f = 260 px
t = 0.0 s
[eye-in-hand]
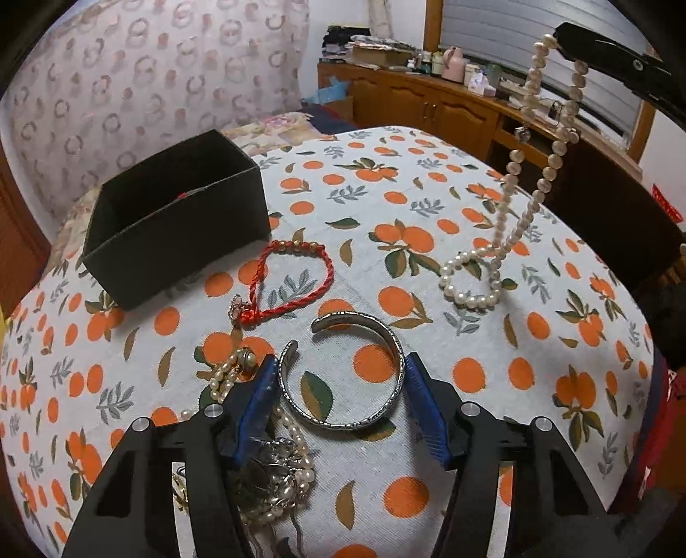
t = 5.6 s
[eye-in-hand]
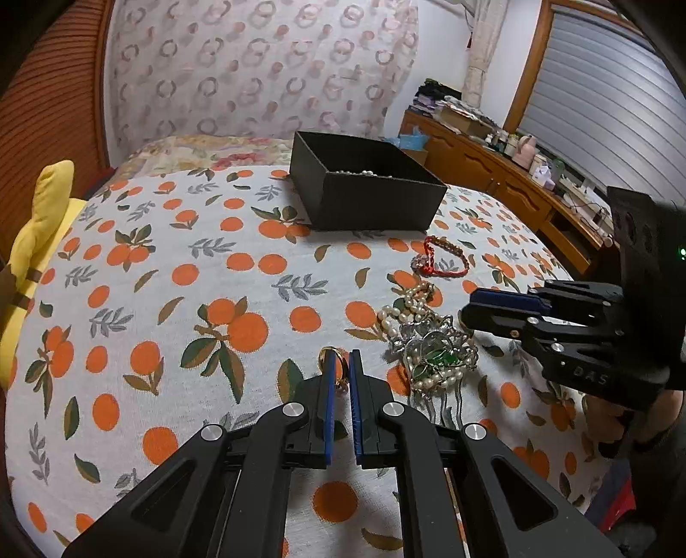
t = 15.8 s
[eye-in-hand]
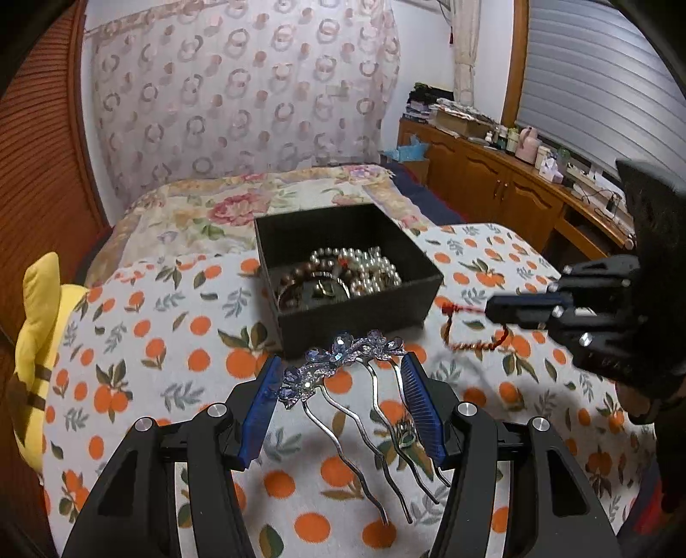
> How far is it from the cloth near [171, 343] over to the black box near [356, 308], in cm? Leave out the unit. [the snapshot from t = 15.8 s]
16.2
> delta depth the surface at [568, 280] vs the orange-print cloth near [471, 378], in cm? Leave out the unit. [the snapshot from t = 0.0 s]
4.5
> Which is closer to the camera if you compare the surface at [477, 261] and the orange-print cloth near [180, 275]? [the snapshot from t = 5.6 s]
orange-print cloth near [180, 275]
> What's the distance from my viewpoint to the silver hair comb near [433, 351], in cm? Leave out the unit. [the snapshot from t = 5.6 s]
14.6
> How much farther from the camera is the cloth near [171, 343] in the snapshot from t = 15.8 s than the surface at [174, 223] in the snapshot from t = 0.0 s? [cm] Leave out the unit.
6.3
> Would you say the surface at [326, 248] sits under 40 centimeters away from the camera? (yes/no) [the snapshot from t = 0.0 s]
yes
